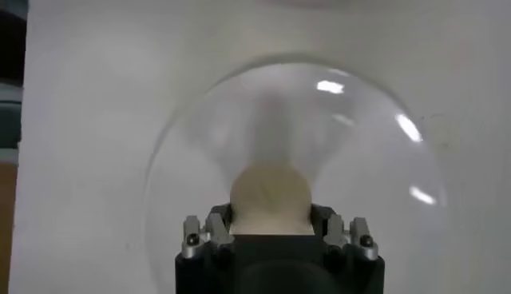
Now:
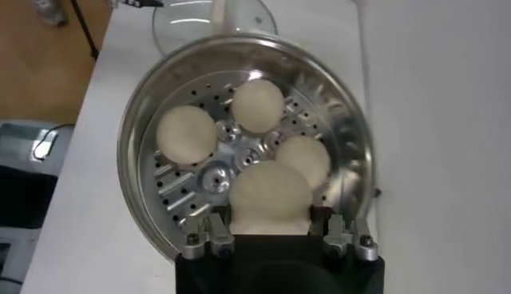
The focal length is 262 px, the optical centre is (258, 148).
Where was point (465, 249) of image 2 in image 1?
out of view
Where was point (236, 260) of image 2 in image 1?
on the gripper
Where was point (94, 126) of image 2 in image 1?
out of view
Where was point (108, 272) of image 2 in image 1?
[130, 27]
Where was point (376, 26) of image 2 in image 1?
out of view
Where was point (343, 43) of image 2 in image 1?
out of view
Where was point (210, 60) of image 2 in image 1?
out of view
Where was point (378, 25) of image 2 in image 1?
out of view
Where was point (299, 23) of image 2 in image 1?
out of view
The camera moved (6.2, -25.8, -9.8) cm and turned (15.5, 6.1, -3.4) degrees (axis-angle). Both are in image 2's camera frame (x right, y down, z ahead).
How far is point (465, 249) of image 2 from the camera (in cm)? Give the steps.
Match in image 1: out of view, so can't triangulate
Estimated depth: about 34.9 cm
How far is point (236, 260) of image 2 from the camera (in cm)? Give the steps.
Match in image 1: it moves with the camera, so can't triangulate
Estimated depth: about 14.2 cm
